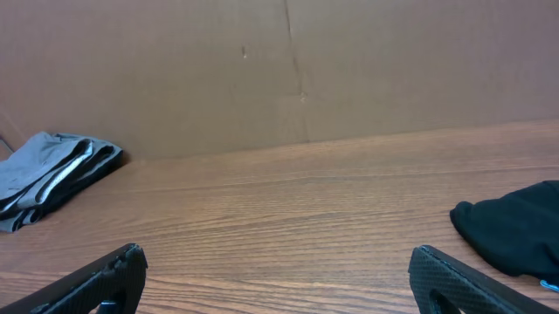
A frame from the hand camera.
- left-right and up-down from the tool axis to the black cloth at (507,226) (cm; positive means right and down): 24, 12
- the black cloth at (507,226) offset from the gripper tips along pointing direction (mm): 169
